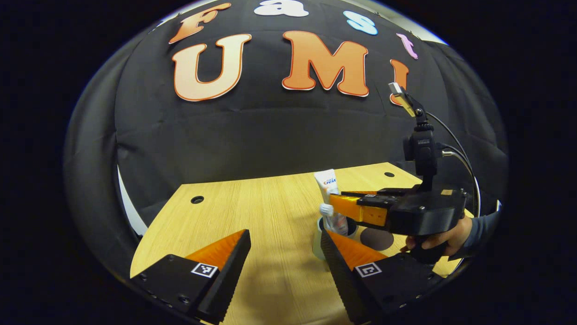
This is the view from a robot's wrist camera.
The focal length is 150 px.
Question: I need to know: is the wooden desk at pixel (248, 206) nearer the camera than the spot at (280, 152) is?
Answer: yes

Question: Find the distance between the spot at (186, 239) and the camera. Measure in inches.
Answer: 11.1

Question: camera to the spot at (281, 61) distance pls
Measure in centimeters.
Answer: 44.9

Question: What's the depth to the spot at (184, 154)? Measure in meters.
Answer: 0.518

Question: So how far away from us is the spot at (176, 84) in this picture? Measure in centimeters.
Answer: 37.1

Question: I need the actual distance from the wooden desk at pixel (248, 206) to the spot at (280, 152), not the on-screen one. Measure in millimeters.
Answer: 285

